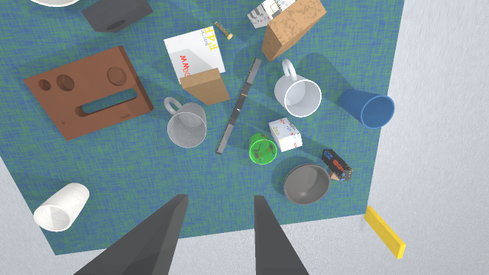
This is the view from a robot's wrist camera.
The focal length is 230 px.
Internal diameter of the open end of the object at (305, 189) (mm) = 121
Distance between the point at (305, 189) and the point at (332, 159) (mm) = 139
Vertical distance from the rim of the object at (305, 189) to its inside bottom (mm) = 28
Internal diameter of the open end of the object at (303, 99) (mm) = 71
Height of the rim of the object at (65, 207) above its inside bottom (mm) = 90
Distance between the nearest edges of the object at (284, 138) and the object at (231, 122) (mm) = 77
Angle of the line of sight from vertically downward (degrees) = 24
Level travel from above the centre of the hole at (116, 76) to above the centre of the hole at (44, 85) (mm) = 139
